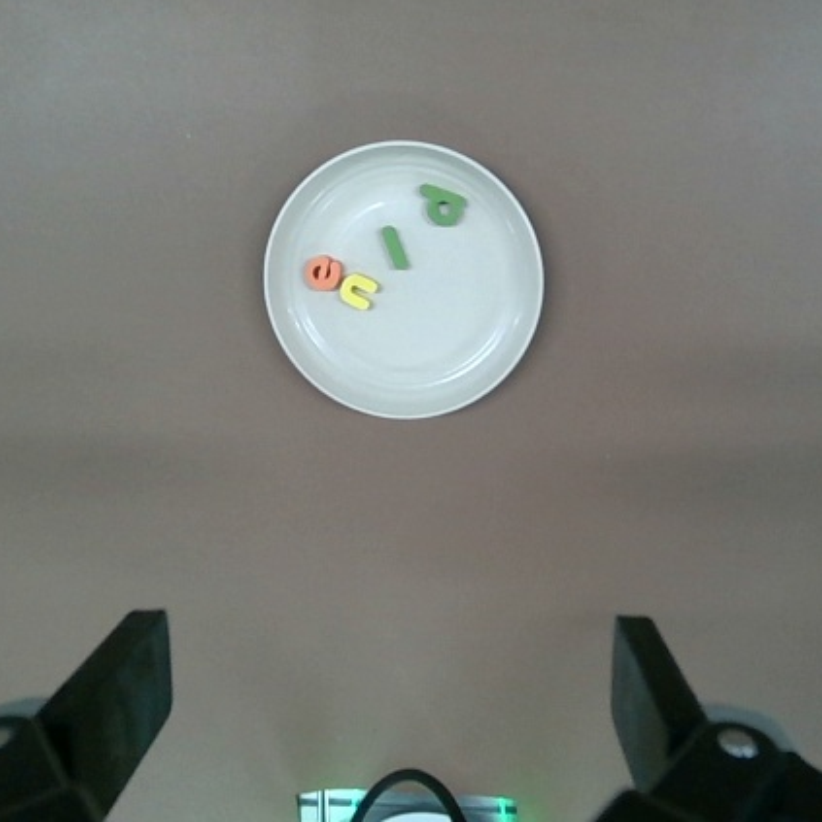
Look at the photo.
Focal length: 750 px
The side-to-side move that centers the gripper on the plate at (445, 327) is 1.3 cm to the right.
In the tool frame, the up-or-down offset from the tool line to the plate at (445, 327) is 3.7 cm up.
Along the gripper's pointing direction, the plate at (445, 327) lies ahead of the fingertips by 40.4 cm.
